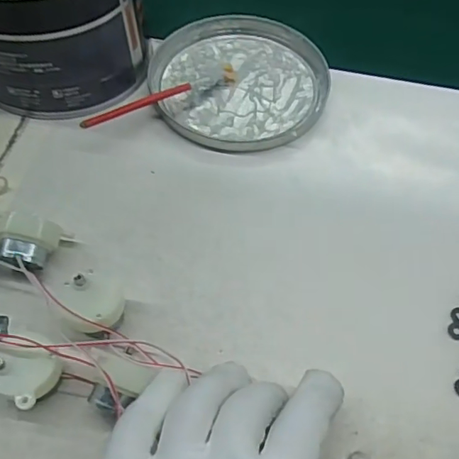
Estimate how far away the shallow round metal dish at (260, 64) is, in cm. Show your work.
Opposite edges: (147, 83), (330, 83)
Physical span ~ 13.8 cm
Span in the image = 330 - 147 = 183 px
Focal length ~ 510 px
Depth = focal length * physical span / span in the image = 510 * 13.8 / 183 = 38.5 cm
